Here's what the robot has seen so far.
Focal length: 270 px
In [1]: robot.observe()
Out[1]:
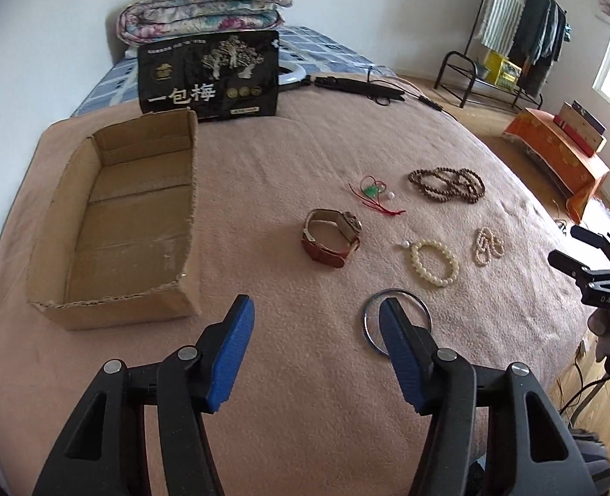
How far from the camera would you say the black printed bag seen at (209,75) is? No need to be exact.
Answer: around 34 cm
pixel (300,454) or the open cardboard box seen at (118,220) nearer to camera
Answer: pixel (300,454)
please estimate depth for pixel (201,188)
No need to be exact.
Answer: around 30 cm
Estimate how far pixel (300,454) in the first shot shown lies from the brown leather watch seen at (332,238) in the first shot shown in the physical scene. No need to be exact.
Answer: around 21 cm
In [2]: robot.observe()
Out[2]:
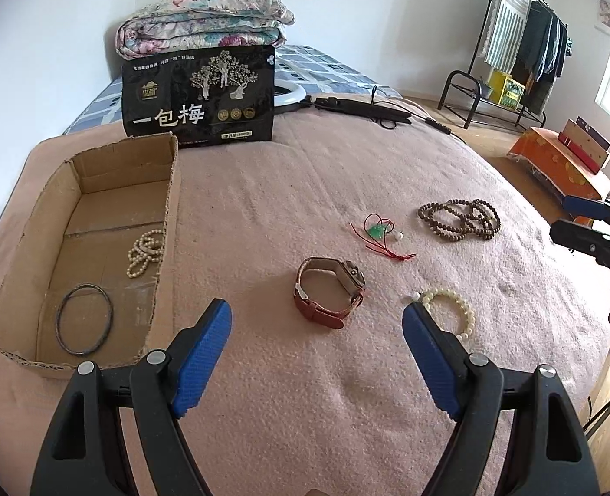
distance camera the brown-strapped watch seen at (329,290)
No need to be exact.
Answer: around 23 cm
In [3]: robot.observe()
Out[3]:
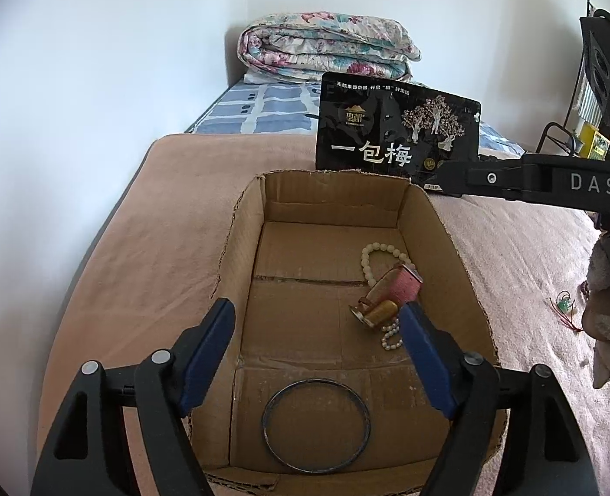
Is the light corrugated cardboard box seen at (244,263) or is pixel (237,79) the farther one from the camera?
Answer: pixel (237,79)
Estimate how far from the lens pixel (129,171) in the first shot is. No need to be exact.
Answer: around 30 cm
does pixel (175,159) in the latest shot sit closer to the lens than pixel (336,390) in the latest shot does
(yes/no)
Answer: no
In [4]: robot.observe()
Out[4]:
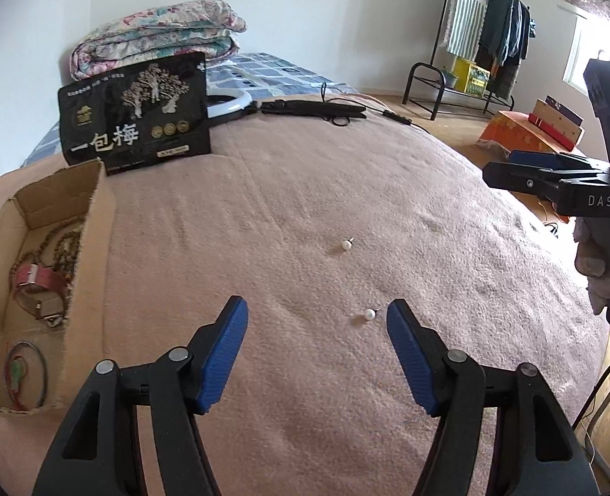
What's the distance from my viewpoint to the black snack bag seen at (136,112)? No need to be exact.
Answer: around 28 cm
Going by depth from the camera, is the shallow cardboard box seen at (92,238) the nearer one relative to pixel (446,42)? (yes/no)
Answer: yes
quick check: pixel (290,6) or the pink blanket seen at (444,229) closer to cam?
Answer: the pink blanket seen at (444,229)
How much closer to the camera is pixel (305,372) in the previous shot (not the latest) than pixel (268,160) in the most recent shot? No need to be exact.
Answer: 17 cm
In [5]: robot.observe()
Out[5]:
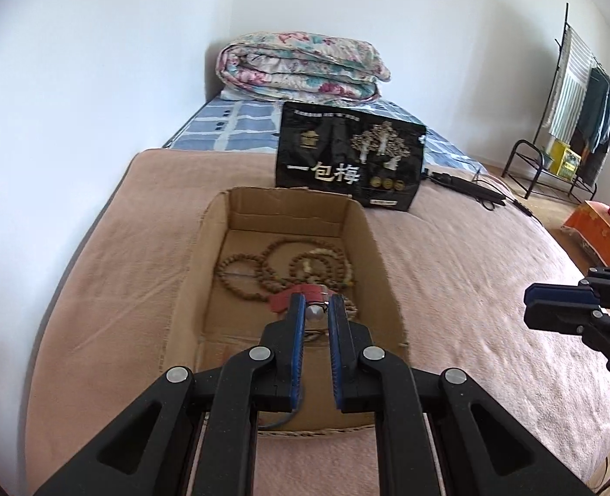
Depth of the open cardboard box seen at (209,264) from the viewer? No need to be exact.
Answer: around 27 cm
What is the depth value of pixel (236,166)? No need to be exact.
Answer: around 48 cm
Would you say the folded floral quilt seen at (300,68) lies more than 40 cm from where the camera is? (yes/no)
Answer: yes
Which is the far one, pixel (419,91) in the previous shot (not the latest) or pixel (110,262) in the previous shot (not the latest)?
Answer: pixel (419,91) in the previous shot (not the latest)
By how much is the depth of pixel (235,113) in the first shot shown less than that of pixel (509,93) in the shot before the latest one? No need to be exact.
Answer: 122 cm
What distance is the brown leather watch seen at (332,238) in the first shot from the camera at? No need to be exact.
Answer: around 28 cm
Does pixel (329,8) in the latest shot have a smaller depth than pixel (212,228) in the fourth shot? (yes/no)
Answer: no
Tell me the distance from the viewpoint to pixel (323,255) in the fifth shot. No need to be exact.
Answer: around 32 cm
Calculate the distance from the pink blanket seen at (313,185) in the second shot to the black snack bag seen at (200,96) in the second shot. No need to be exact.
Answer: around 22 cm
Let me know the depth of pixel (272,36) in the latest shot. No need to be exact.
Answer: around 81 cm
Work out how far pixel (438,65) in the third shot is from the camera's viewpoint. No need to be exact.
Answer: around 122 cm
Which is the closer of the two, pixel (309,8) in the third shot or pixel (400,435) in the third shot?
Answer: pixel (400,435) in the third shot
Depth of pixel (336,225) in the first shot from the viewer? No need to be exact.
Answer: around 29 cm
